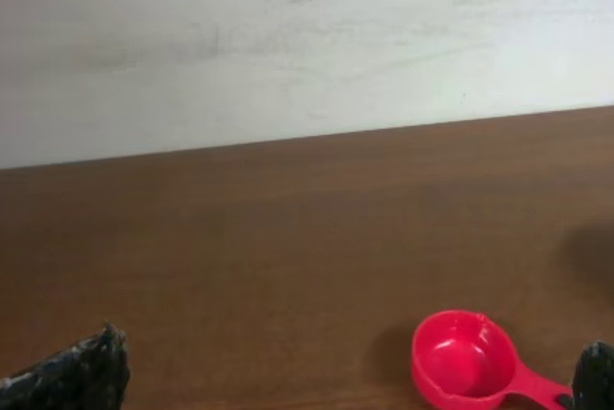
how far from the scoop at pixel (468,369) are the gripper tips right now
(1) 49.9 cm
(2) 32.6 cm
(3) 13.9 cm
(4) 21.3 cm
4
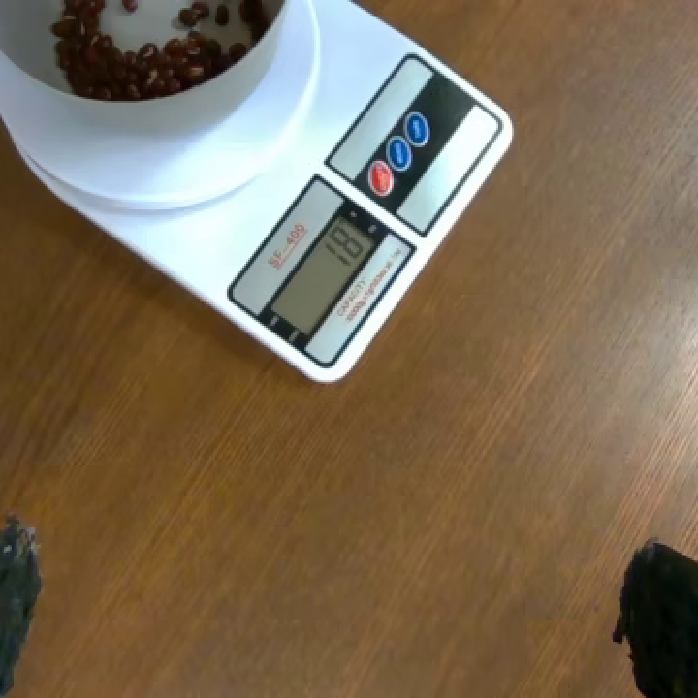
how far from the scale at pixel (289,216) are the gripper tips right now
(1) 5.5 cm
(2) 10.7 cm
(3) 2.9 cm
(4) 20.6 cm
4
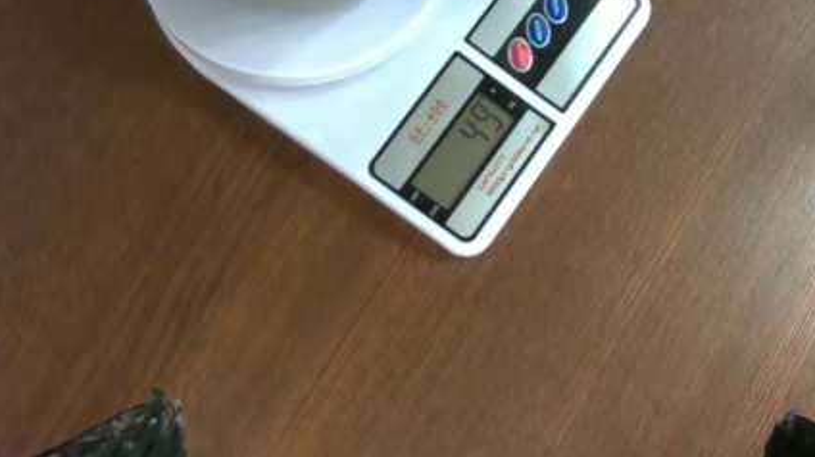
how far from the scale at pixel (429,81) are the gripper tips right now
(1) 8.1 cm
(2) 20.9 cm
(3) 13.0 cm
2
